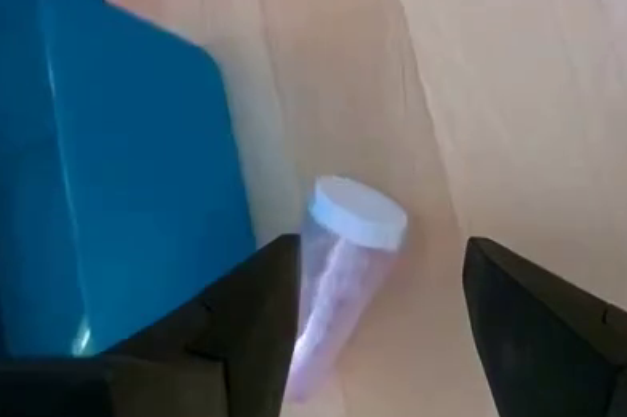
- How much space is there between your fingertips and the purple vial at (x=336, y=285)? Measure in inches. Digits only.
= 1.0
